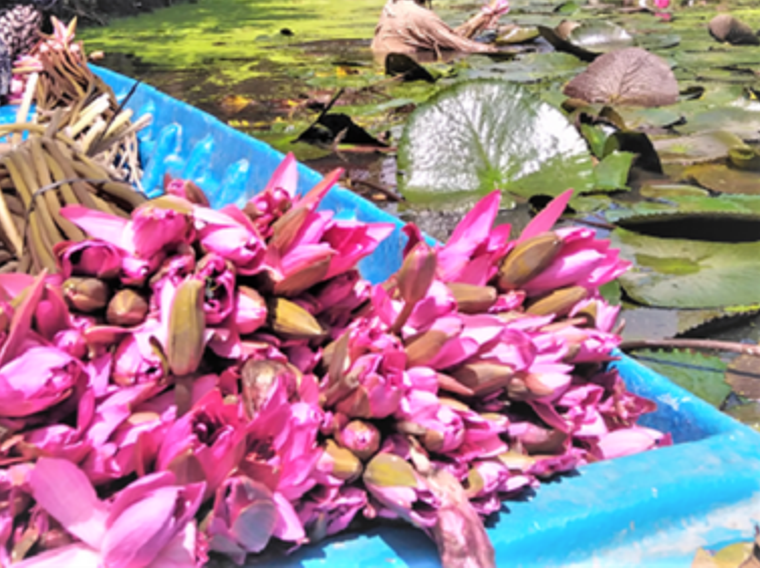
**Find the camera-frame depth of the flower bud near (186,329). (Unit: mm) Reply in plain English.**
In this image, the depth of the flower bud near (186,329) is roughly 943 mm.

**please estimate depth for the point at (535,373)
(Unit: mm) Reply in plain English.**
The point at (535,373) appears at a camera distance of 1035 mm.

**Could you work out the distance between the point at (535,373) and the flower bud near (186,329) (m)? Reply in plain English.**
Taking depth into account, the point at (535,373) and the flower bud near (186,329) are 0.381 m apart.

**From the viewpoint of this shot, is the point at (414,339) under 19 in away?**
No.

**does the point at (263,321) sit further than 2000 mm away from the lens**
No.

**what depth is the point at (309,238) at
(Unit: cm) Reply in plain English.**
The point at (309,238) appears at a camera distance of 101.2 cm.

